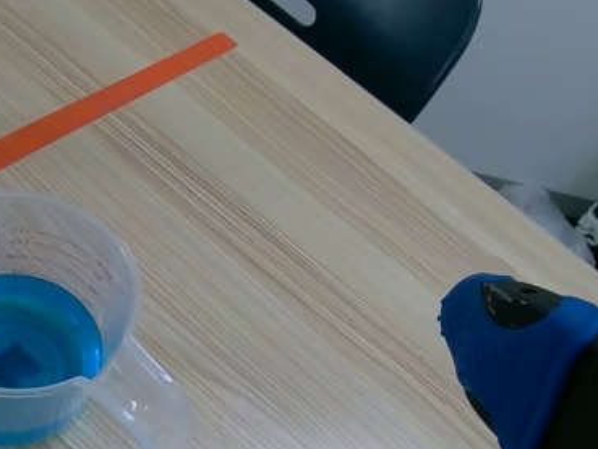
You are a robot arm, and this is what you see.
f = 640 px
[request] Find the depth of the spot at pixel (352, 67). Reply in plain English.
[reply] 28.0 in, roughly.
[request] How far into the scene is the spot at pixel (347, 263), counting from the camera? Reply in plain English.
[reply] The depth is 17.3 in.
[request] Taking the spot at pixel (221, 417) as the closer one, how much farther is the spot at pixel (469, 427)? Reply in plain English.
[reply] 2.6 in more distance.
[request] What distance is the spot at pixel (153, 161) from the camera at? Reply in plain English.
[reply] 16.8 in.
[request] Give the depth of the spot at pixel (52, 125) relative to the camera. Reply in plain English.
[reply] Close to 16.1 in.
